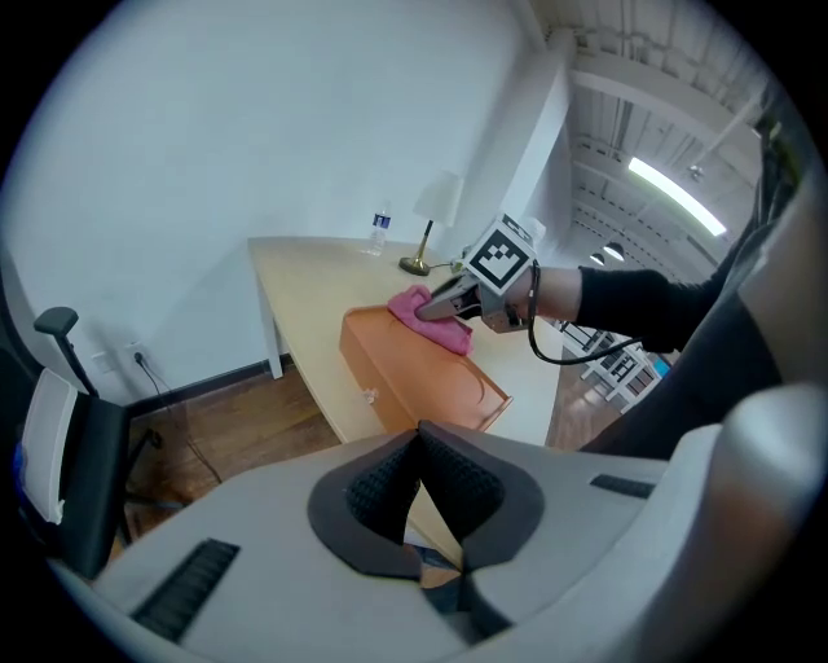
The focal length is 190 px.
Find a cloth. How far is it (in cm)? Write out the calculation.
Location: (439, 325)
Endpoints: (399, 292), (466, 355)
Apparent size = √((466 − 399)² + (355 − 292)²) = 92 px
Physical size ≈ 15.1 cm
Depth = focal length × physical size ÷ apparent size = 190 × 15.1 ÷ 92 = 31.2 cm
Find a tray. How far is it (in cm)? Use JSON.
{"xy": [421, 374], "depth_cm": 24.2}
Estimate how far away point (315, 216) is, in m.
0.68
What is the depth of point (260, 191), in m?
0.47
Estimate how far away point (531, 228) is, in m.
1.68
